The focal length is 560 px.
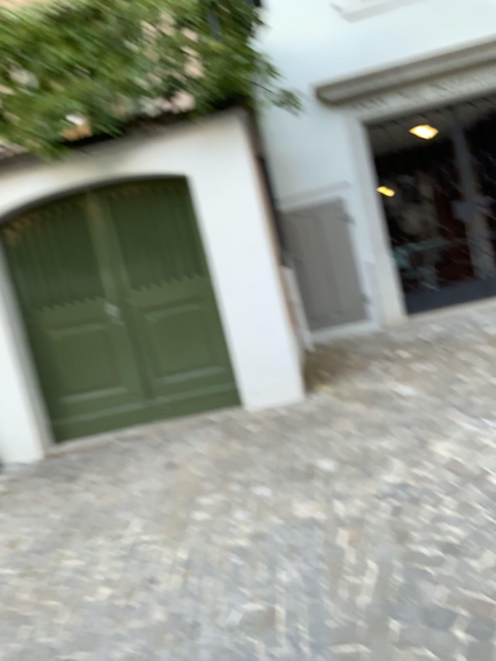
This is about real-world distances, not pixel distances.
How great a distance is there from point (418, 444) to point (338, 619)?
1.17 m

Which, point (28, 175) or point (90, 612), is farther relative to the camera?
point (28, 175)

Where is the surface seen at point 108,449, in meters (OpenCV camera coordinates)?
(-0.97, 0.89, 3.93)

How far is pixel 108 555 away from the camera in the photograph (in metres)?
2.57

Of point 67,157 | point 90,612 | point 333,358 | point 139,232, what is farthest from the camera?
point 333,358

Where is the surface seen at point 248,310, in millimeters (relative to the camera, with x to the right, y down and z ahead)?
(9, -98, 4043)

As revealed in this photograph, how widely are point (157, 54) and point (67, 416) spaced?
2.75 m

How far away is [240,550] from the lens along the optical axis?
2.35 metres

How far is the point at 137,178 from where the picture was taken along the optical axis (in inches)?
161

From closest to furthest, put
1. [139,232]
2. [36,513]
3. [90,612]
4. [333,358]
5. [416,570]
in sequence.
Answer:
[416,570] → [90,612] → [36,513] → [139,232] → [333,358]

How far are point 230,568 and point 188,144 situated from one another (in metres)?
2.84

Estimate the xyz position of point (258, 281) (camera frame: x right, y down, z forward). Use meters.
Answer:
(0.08, -0.30, 4.02)

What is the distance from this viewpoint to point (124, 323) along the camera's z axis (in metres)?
4.34

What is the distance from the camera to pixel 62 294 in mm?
4355

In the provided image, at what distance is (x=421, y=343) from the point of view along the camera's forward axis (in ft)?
14.3

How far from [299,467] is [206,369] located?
158cm

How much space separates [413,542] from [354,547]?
226 mm

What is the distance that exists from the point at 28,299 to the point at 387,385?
279 centimetres

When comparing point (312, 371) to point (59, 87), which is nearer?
point (59, 87)

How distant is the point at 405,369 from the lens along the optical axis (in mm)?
3891

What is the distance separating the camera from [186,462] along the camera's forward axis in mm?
3354

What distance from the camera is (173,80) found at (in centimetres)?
371

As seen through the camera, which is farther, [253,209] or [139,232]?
[139,232]
